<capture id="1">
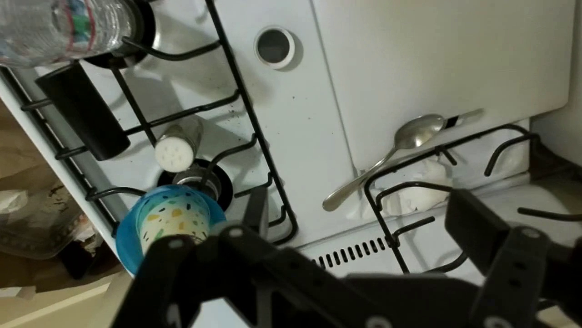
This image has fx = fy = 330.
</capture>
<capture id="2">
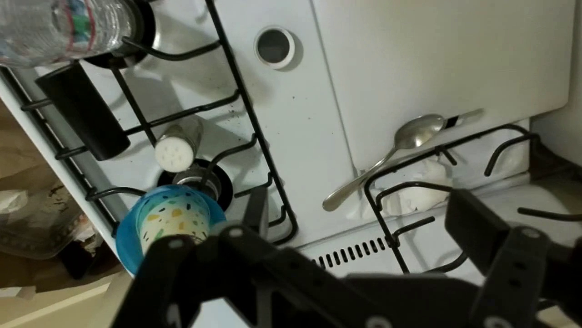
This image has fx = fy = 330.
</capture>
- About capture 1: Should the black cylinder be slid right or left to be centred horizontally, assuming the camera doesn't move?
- Right
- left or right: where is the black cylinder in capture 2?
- Left
